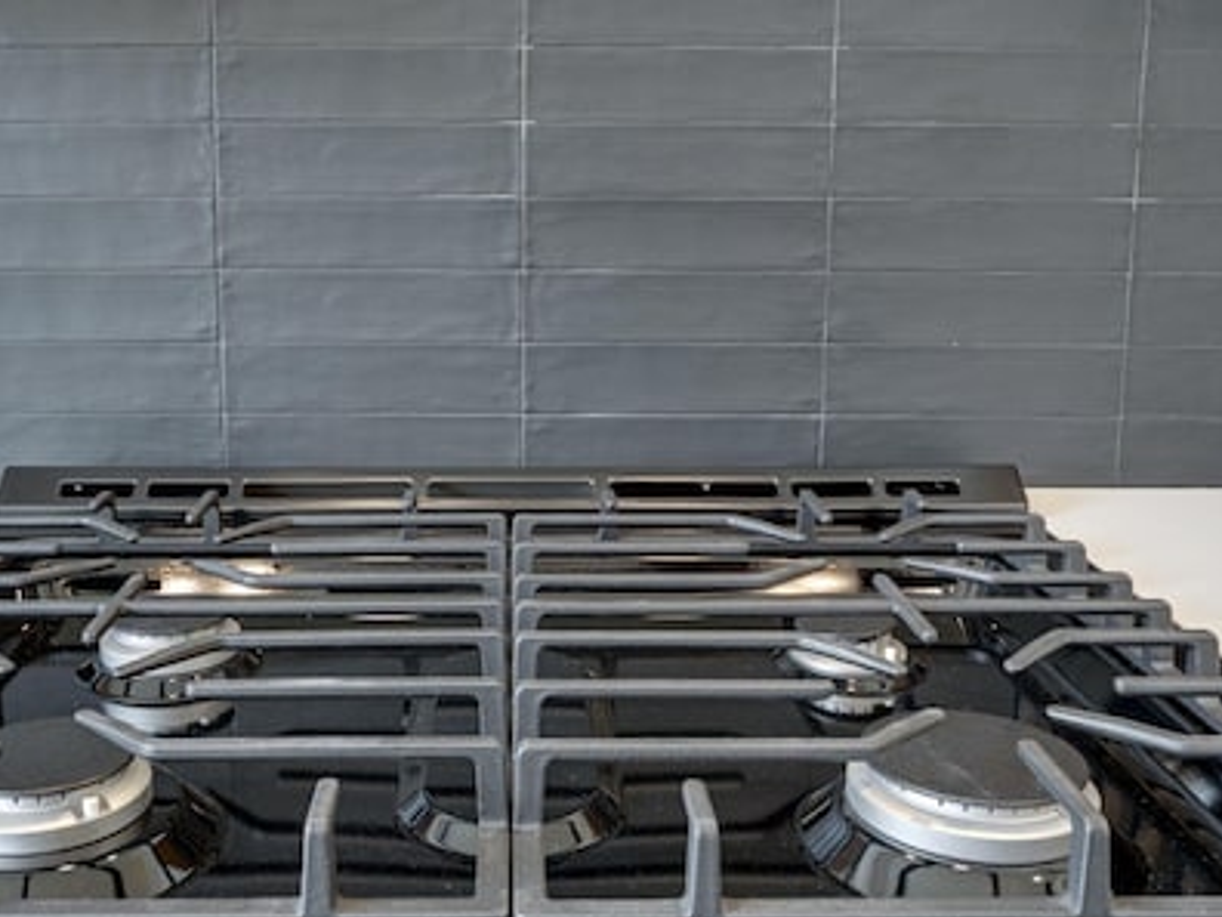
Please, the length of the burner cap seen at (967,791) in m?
0.11
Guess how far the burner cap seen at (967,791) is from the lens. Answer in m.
1.24
